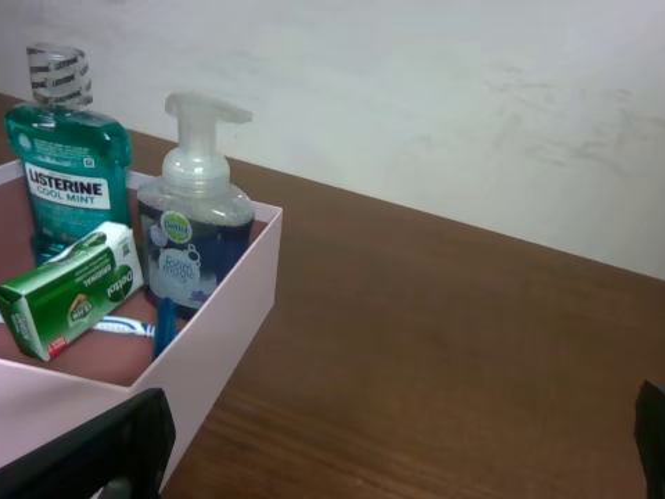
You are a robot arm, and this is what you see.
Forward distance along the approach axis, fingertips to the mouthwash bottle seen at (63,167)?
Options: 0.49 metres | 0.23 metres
0.23 metres
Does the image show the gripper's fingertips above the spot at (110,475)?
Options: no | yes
yes
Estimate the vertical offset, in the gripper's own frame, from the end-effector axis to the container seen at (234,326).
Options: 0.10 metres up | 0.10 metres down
0.10 metres down
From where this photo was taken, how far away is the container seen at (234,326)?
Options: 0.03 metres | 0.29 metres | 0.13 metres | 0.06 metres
0.29 metres
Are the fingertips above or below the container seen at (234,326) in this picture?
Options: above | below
below
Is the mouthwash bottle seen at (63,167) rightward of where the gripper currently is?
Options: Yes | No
No
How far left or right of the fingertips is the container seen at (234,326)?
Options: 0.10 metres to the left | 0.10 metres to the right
0.10 metres to the left
